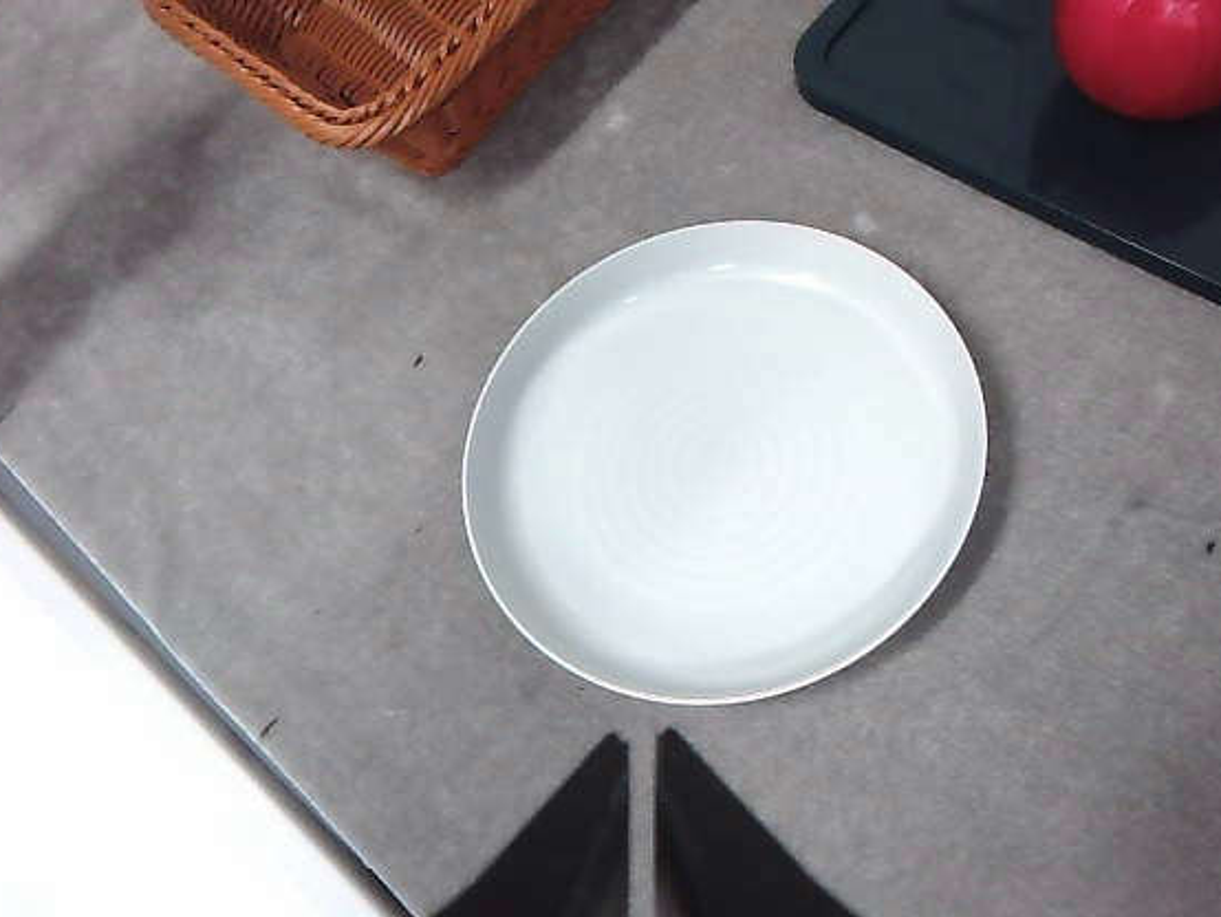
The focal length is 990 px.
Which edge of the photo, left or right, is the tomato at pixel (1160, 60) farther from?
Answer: left
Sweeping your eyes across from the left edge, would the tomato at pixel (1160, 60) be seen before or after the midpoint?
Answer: after
